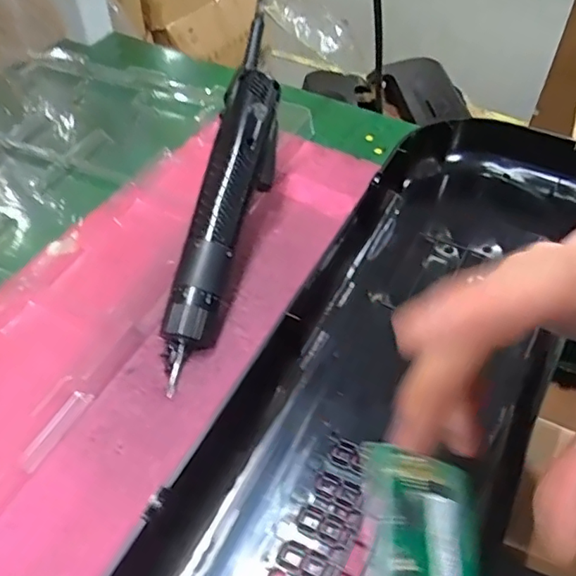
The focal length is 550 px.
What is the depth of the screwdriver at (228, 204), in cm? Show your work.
Edge pixels: (262, 26), (167, 373)
Real size across the line of sight ≈ 23.9 cm
Size in pixels = sqrt((262 - 167)^2 + (373 - 26)^2) = 360 px
Distance = focal length * real size / size in pixels = 550 * 23.9 / 360 = 36.5 cm
